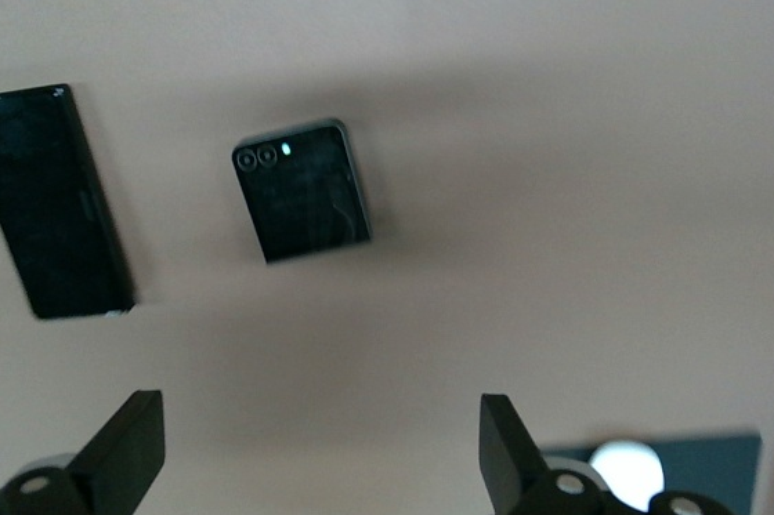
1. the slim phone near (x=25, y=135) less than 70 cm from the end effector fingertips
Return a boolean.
true
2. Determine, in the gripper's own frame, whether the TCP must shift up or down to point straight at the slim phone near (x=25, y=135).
up
